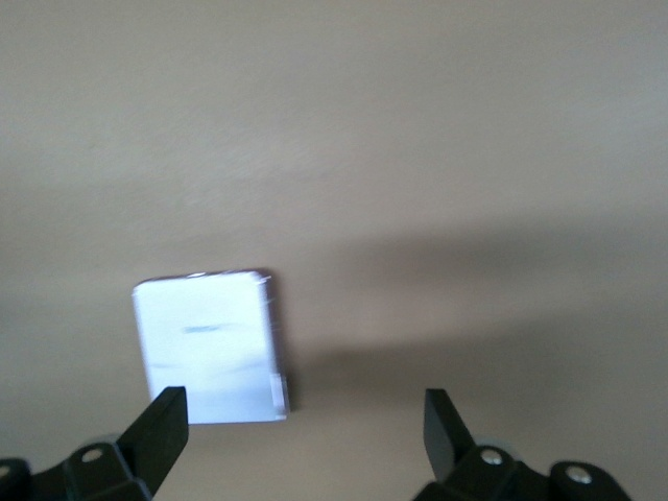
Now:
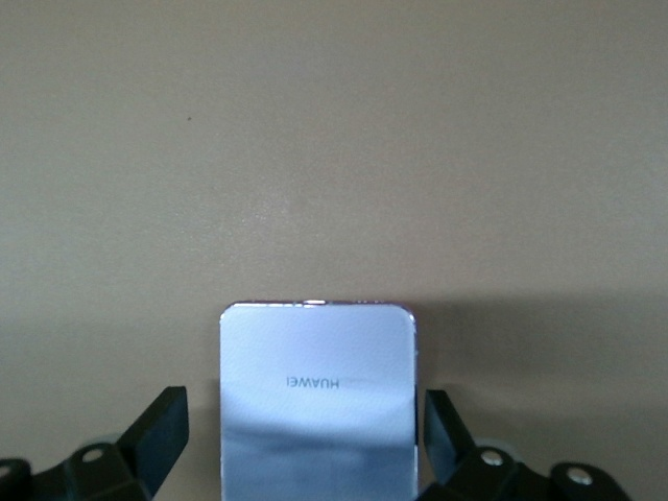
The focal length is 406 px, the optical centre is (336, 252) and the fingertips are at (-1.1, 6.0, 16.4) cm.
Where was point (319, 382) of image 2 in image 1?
[205, 329]
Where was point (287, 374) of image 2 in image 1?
[183, 325]
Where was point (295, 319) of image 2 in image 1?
[182, 289]
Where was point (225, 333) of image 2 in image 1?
[138, 302]
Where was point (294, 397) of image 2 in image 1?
[189, 341]
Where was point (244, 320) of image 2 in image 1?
[148, 293]
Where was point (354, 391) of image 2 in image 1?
[229, 332]
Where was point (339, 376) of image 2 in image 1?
[217, 323]
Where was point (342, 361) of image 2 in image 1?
[218, 313]
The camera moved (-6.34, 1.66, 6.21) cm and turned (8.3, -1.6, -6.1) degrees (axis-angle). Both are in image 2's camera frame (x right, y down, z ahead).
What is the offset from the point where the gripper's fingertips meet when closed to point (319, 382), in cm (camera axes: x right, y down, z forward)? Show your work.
Same point in image 1: (205, 329)
Lens distortion: small
Corrected for the turn = (205, 329) rotated by (-8.3, 1.6, 6.1) degrees = (202, 377)
Disparity in x = 202 − 319 = -117 px
Pixels from centre = 202 − 336 = -134 px
Depth = (focal length × move right − pixels from centre × move ahead) ÷ disparity = (406 × (-6.34) − (-134) × 6.21) ÷ (-117) = (-2574.04 − (-832.14)) ÷ (-117) = -1741.9 ÷ (-117) = 14.9 cm
Right of the camera = (x − centre x) × depth ÷ focal length = (319 − 336) × 14.9 ÷ 406 = -0.6 cm
Down from the camera = (y − centre y) × depth ÷ focal length = (382 − 252) × 14.9 ÷ 406 = 4.8 cm
Offset = (right, down, depth) − fingertips = (-0.6, 4.8, 14.9) − (-1.1, 6.0, 16.4) = (0.5, -1.2, -1.5) cm
Between the fingers? maybe
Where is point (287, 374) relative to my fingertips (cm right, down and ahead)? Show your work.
Same point in image 1: (183, 325)
Lens distortion: small
Corrected for the turn = (183, 325) rotated by (-8.3, 1.6, 6.1) degrees = (181, 370)
Disparity in x = 181 − 287 = -106 px
Pixels from centre = 181 − 336 = -155 px
Depth = (focal length × move right − pixels from centre × move ahead) ÷ disparity = (406 × (-6.34) − (-155) × 6.21) ÷ (-106) = (-2574.04 − (-962.55)) ÷ (-106) = -1611.49 ÷ (-106) = 15.2 cm
Right of the camera = (x − centre x) × depth ÷ focal length = (287 − 336) × 15.2 ÷ 406 = -1.8 cm
Down from the camera = (y − centre y) × depth ÷ focal length = (374 − 252) × 15.2 ÷ 406 = 4.6 cm
Offset = (right, down, depth) − fingertips = (-1.8, 4.6, 15.2) − (-1.1, 6.0, 16.4) = (-0.7, -1.4, -1.2) cm
Between the fingers? maybe
